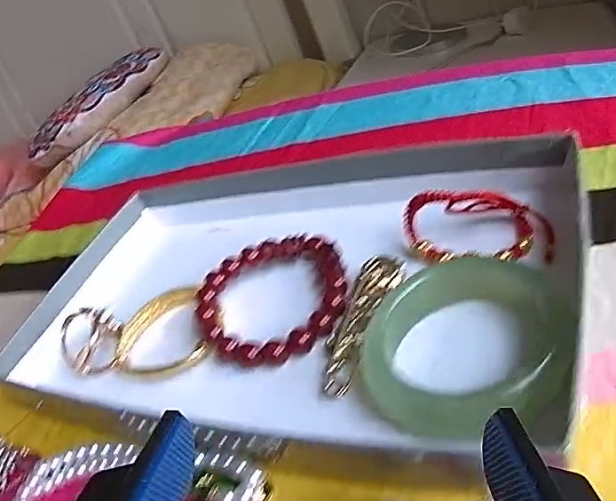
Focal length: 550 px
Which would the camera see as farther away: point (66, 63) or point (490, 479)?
point (66, 63)
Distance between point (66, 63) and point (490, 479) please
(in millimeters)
1573
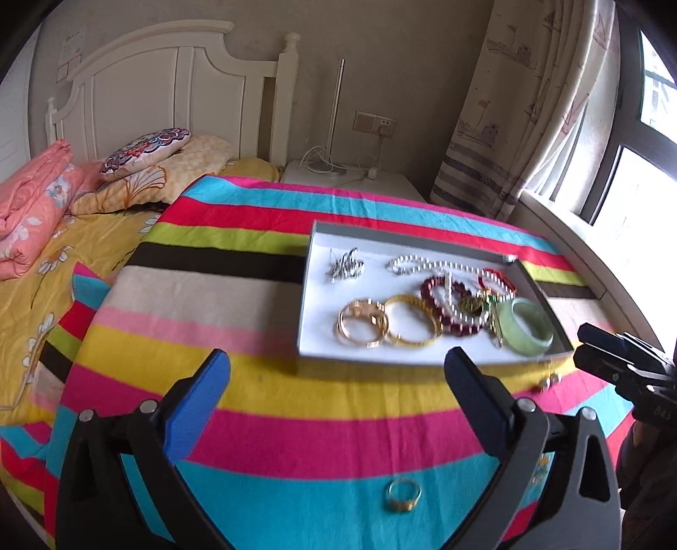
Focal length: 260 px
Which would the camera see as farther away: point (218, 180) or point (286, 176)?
point (286, 176)
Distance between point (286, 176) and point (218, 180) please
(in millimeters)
528
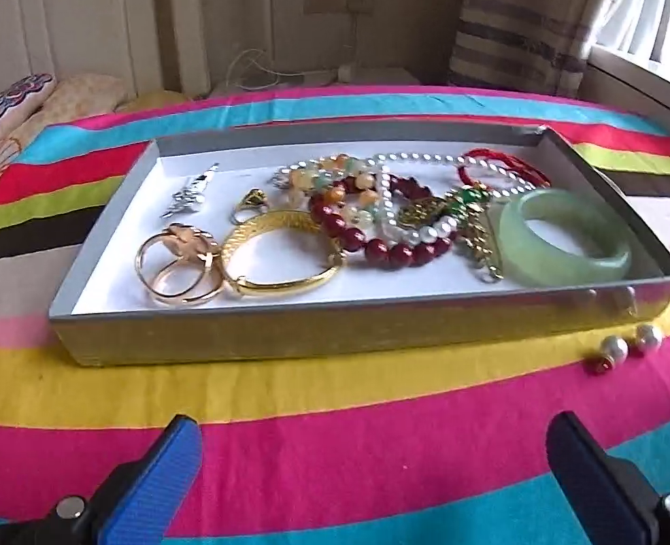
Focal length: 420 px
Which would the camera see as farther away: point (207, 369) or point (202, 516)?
point (207, 369)
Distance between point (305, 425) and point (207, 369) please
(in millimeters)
48
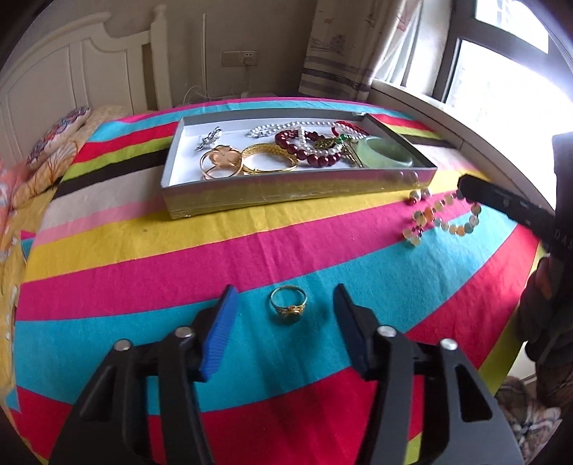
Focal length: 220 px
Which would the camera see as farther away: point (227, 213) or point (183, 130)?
point (183, 130)
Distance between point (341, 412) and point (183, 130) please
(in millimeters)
324
